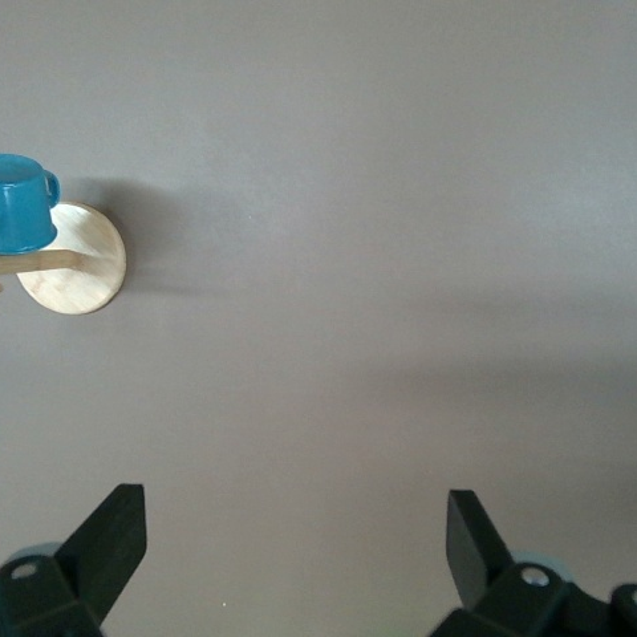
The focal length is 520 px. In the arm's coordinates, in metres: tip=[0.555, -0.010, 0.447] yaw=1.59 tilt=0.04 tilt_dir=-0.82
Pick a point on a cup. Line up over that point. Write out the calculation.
Cup: pixel (11, 193)
Going straight down, the gripper lands at: (332, 333)
Gap right in the image ≈ -0.269 m
Gap up in the image ≈ 0.146 m
Image right, in the arm's axes = (cos(yaw), sin(yaw)) = (cos(1.59), sin(1.59)) = (-0.019, 1.000)
Image up, in the arm's axes = (-sin(yaw), cos(yaw)) = (-1.000, -0.019)
Move = gap right × image right + gap up × image up = -0.269 × (-0.019, 1.000) + 0.146 × (-1.000, -0.019) = (-0.141, -0.272) m
New position = tip + move = (0.555, -0.010) + (-0.141, -0.272) = (0.414, -0.282) m
Length of the move = √((-0.141)² + (-0.272)²) = 0.306 m
Already lined up (within 0.02 m)? 0.306 ≥ 0.02, so no
